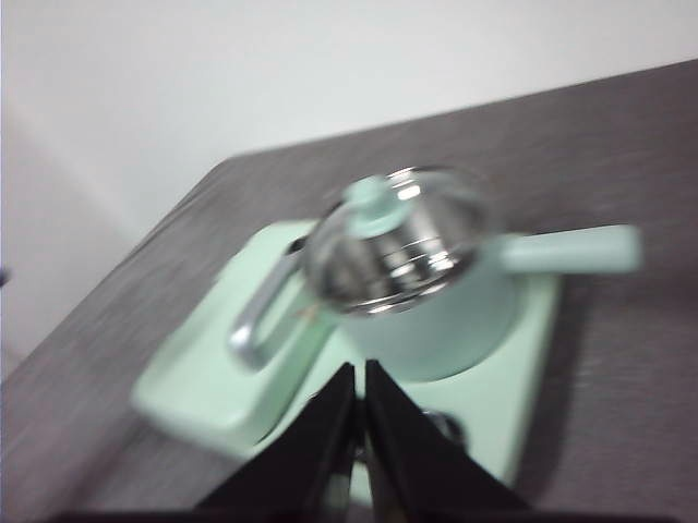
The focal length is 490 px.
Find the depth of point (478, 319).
34.0 centimetres
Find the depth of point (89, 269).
153.5 centimetres
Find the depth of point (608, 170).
53.5 centimetres
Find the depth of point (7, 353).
137.1 centimetres
